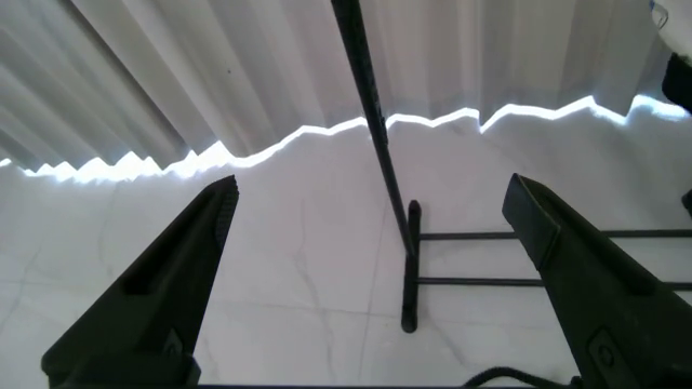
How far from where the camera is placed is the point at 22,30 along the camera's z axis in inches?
43.63

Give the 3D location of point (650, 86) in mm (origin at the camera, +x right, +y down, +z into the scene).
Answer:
(909, -328, 1035)

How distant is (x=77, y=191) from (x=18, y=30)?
0.724 metres

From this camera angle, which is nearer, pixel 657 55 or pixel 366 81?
pixel 366 81

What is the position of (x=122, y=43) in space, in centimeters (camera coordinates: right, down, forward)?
(-70.8, -48.9, 110.5)

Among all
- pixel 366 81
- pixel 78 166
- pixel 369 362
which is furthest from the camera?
pixel 78 166

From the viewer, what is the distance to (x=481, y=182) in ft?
3.638

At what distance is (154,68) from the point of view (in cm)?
118.2

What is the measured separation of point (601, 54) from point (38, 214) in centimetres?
227.8

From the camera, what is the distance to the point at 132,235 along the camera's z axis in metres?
1.352

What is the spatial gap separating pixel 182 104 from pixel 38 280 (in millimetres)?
891

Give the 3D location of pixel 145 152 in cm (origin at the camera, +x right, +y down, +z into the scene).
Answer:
(-83.8, -18.5, 146.6)

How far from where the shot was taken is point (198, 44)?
112.6cm

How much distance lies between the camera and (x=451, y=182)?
1138mm

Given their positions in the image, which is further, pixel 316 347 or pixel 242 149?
pixel 242 149

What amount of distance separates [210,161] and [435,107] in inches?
36.57

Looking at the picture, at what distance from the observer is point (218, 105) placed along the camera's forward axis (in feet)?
4.188

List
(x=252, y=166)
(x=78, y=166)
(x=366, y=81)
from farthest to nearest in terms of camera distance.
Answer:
(x=78, y=166) > (x=252, y=166) > (x=366, y=81)

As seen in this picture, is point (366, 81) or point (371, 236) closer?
point (366, 81)

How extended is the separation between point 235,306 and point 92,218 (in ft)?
2.823

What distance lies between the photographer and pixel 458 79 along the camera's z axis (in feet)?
3.832

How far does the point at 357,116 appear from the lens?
134.5cm

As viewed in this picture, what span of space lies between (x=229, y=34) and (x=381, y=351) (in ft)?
3.451
